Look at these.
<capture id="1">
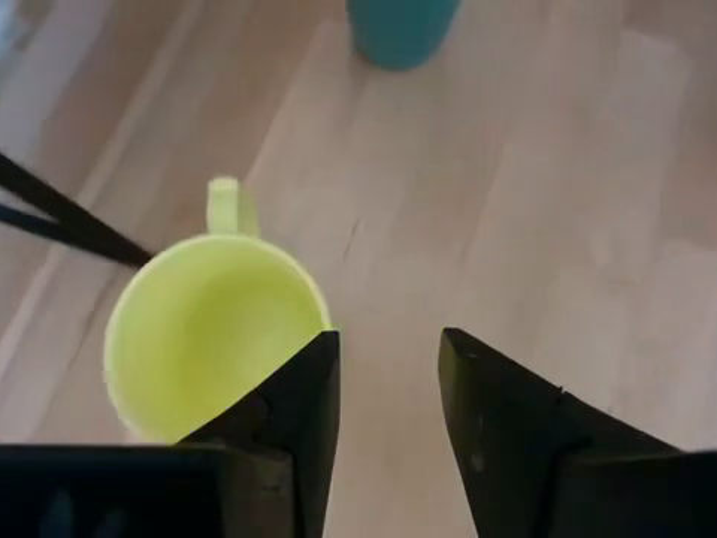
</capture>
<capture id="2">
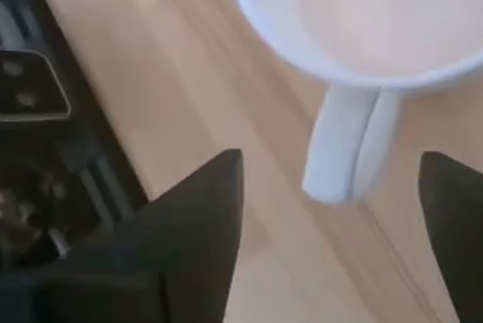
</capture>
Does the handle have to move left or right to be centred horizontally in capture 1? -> right
